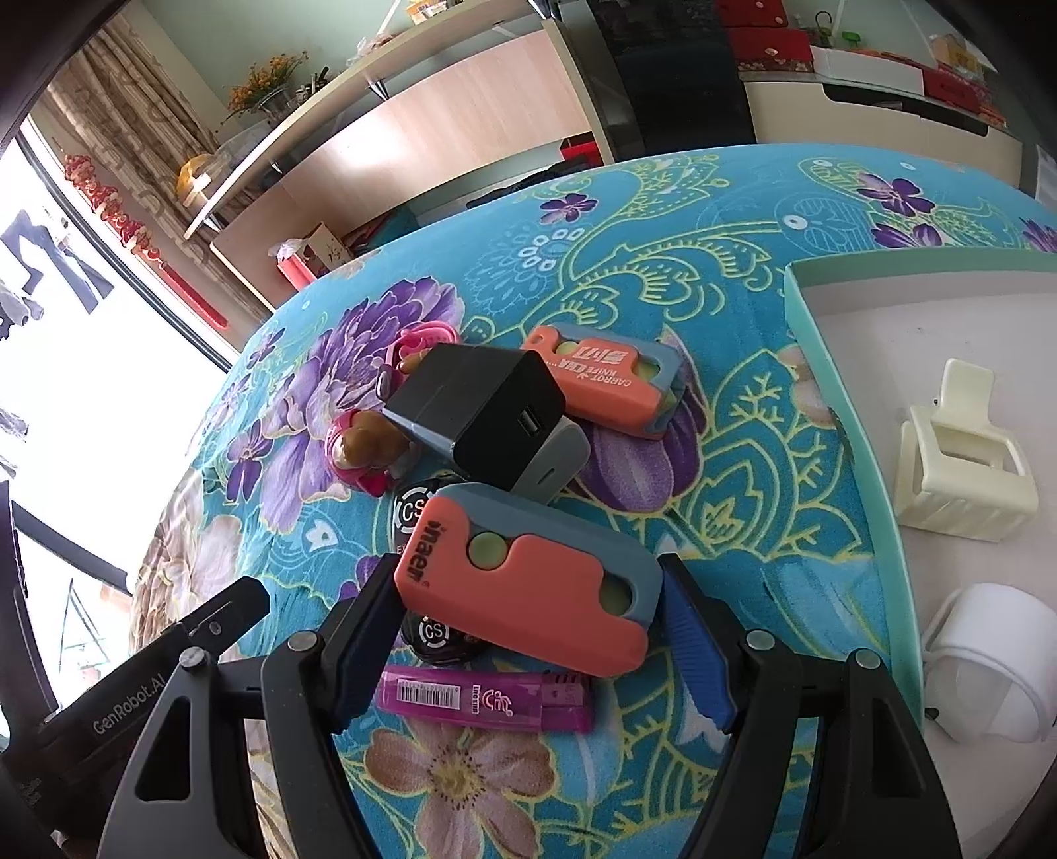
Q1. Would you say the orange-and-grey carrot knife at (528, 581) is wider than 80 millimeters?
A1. nope

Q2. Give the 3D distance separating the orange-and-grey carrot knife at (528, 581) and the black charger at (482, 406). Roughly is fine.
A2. roughly 50 millimeters

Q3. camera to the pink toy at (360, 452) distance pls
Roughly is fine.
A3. Around 157 millimeters.

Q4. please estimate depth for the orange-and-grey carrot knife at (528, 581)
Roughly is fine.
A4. Depth: 99 millimeters.

